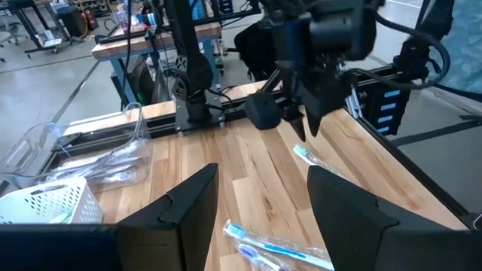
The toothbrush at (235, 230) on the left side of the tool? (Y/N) Y.
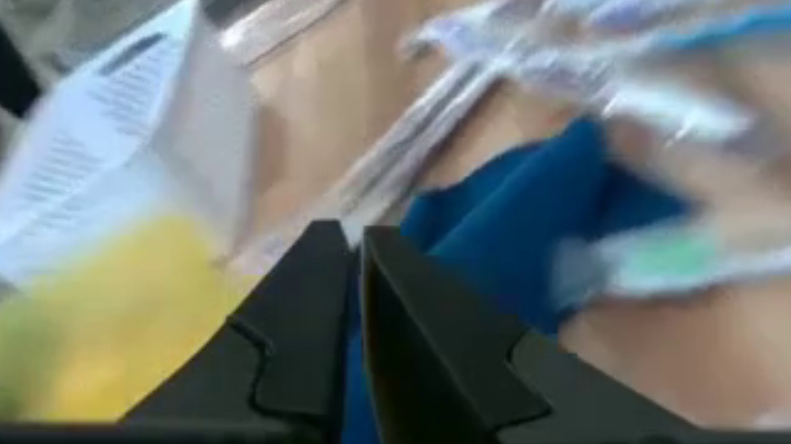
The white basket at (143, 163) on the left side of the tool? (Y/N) Y.
